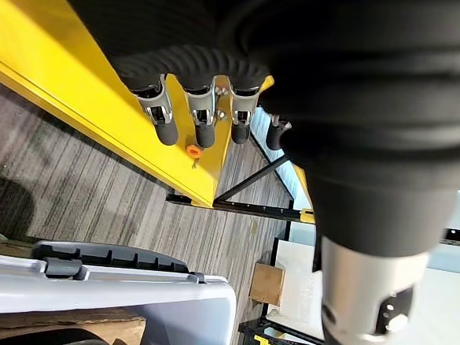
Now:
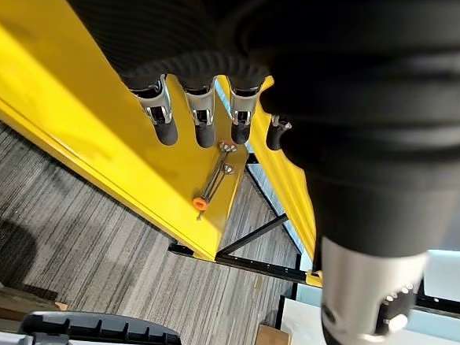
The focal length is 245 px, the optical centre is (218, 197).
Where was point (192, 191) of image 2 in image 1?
[185, 139]
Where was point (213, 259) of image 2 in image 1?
[211, 205]
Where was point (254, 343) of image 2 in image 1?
[251, 278]
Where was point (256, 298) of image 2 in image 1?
[252, 241]
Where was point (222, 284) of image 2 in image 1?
[220, 230]
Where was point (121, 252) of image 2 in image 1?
[120, 203]
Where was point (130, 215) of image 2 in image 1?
[123, 167]
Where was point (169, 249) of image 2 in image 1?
[167, 199]
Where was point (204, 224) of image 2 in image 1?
[199, 172]
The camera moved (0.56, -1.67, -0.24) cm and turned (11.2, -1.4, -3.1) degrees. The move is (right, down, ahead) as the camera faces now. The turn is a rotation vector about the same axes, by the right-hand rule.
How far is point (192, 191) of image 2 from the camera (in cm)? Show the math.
Match in image 1: (185, 139)
Lens distortion: small
With the camera's turn undone = (185, 139) rotated by (-11.2, 1.4, 3.1) degrees = (194, 187)
Parallax in y = 187 - 191 = -4 px, too small to triangulate
Estimated depth: about 70.7 cm
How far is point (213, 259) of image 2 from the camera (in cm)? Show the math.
Match in image 1: (211, 205)
Lens distortion: small
With the camera's turn undone = (211, 205) rotated by (-11.2, 1.4, 3.1) degrees = (215, 254)
Parallax in y = 254 - 259 = -5 px, too small to triangulate
Estimated depth: about 78.1 cm
